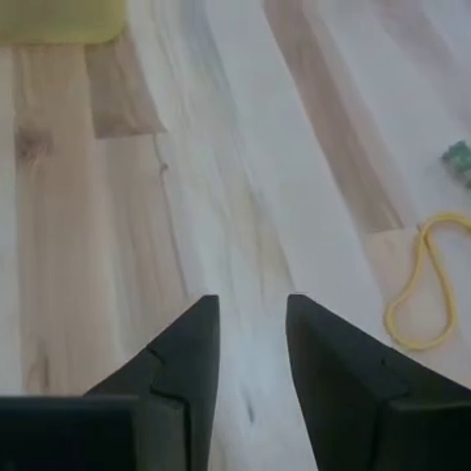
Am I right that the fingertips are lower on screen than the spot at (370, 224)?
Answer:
Yes.
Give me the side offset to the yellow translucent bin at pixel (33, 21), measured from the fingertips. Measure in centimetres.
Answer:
Estimate: 12.3 centimetres left.
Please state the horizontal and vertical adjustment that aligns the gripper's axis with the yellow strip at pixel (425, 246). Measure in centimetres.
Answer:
In the gripper's own frame, pointing the fingers straight at the yellow strip at pixel (425, 246) calls for a shift of 10.6 centimetres right and 3.1 centimetres down.
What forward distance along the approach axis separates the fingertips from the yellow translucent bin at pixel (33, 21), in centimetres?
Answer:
19.6 centimetres along the approach axis.
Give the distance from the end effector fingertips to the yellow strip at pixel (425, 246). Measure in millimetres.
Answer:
The fingertips are 166 millimetres from the yellow strip at pixel (425, 246).
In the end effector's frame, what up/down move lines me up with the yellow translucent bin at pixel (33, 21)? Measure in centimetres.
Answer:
The up/down move of the end effector in its own frame that lines it up with the yellow translucent bin at pixel (33, 21) is 8.9 centimetres up.
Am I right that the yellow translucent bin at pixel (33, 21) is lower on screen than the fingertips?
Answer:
No.
